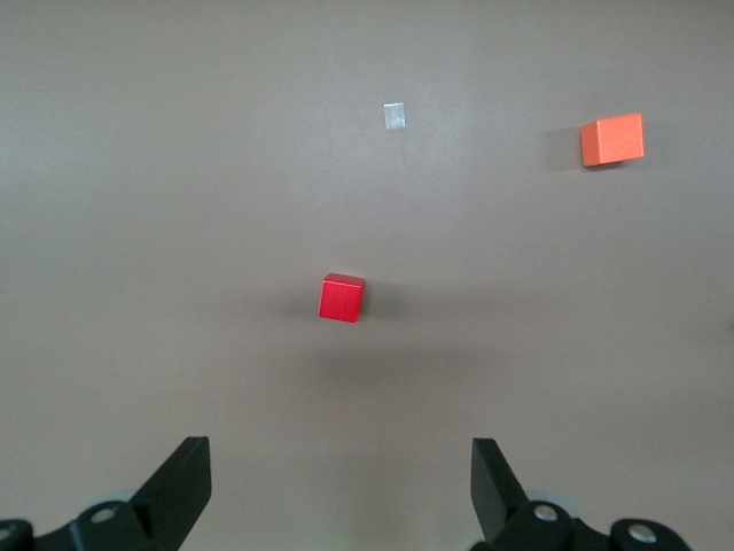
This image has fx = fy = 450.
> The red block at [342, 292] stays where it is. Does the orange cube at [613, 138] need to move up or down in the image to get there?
down
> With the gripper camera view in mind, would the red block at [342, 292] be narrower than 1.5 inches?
no
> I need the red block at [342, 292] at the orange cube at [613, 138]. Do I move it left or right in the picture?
right
